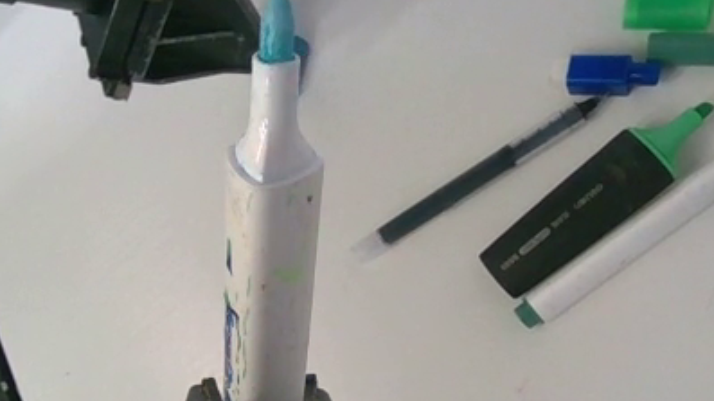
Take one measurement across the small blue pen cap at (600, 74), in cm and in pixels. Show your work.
Actual size ≈ 3.4 cm
Endpoints: (567, 74), (660, 74)
Size in the image = 660 − 567 = 93 px
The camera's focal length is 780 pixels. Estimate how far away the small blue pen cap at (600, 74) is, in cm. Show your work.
Distance = focal length × actual size / size in the image = 780 × 3.4 / 93 = 28.5 cm
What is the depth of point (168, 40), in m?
0.339
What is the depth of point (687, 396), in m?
0.277
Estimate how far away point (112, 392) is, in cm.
40.5
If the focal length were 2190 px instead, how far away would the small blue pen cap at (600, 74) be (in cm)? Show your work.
Distance = focal length × actual size / size in the image = 2190 × 3.4 / 93 = 80.1 cm
